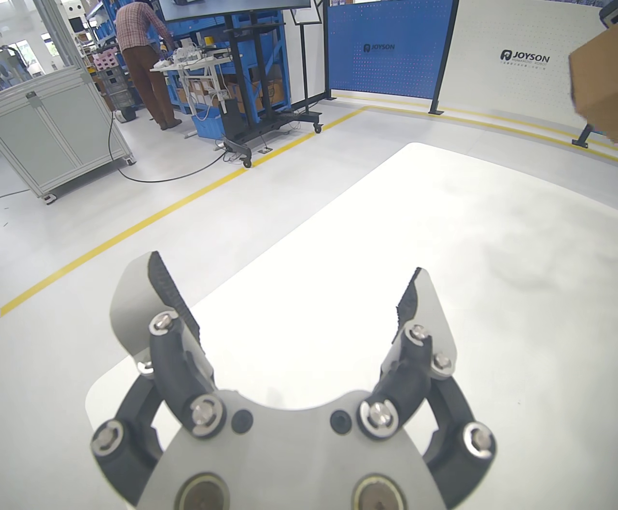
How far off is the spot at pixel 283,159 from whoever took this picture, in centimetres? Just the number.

213

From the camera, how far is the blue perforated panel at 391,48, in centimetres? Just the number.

247

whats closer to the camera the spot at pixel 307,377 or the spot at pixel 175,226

spot at pixel 307,377

